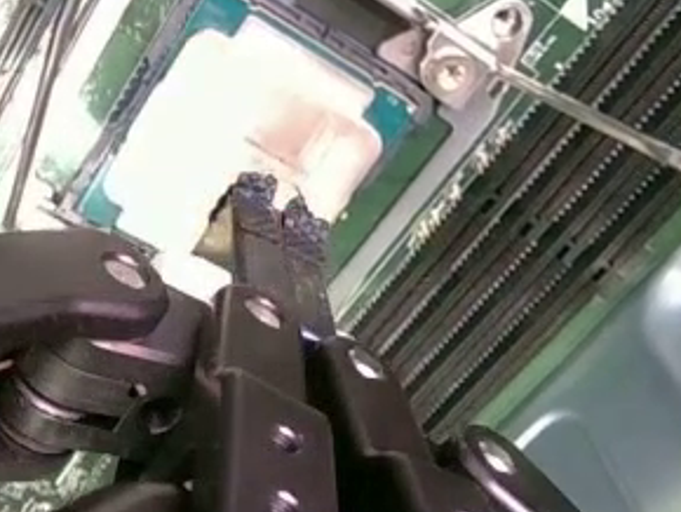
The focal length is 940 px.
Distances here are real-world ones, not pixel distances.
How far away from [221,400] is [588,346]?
141mm

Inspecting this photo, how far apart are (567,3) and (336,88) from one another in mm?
44

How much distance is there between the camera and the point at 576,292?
21.1cm

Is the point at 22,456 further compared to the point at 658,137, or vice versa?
the point at 658,137

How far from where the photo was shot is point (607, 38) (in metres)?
0.19

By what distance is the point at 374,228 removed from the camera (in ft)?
0.65

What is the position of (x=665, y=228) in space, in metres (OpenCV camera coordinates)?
(0.066, -0.005, 0.207)

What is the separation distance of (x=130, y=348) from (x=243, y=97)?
7.8 centimetres

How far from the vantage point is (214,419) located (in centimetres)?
9.1

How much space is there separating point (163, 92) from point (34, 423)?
83 millimetres

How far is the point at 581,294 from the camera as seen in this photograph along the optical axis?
0.693 ft

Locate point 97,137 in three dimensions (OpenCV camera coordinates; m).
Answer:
(-0.047, -0.023, 0.177)

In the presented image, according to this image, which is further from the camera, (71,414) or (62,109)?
(62,109)

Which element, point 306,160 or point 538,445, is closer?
point 306,160

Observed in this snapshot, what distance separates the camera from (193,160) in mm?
177

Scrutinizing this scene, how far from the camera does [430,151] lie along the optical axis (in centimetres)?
19.0

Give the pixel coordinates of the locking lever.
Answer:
(658, 156)

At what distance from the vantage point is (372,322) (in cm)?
20.8
